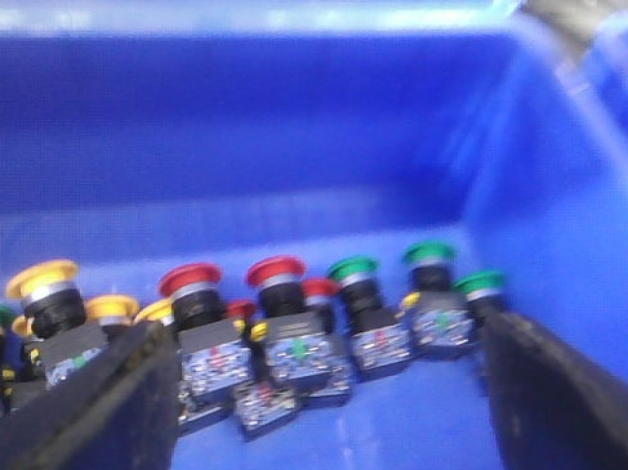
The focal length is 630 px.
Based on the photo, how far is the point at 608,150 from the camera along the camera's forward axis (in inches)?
13.48

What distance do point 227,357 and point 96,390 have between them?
264 millimetres

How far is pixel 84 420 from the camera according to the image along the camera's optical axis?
0.08 m

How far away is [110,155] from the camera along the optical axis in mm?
404

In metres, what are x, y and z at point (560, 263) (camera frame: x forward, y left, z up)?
(0.386, -0.151, -0.017)

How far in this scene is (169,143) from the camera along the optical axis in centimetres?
40.7

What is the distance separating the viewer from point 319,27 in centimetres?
36.1

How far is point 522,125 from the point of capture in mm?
405

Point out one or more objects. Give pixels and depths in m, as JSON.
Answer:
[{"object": "red buttons", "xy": [192, 280], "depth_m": 0.369}, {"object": "crate", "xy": [302, 125], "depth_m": 0.421}]

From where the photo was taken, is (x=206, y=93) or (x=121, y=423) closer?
(x=121, y=423)

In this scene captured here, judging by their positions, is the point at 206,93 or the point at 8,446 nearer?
the point at 8,446

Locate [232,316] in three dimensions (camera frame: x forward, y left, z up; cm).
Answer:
(37.5, 4.8, -4.8)

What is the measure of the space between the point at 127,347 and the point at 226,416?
0.944 feet

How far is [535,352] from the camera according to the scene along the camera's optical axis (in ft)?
0.32

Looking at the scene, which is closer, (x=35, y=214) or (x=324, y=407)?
(x=324, y=407)

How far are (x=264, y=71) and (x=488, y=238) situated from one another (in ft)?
0.67

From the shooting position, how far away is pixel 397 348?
1.310ft

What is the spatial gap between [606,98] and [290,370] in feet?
0.87
